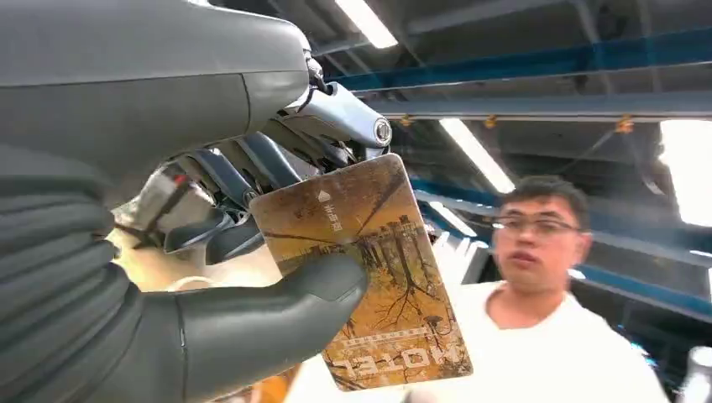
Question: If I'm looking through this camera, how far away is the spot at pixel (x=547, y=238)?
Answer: It's 62.0 centimetres away.

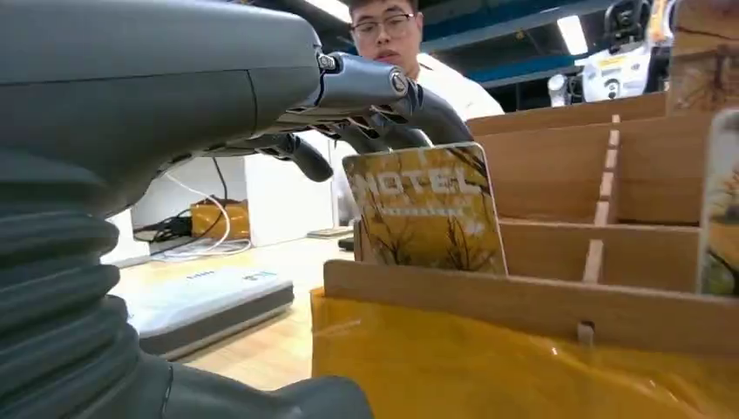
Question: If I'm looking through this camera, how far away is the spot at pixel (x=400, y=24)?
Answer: It's 73.7 centimetres away.

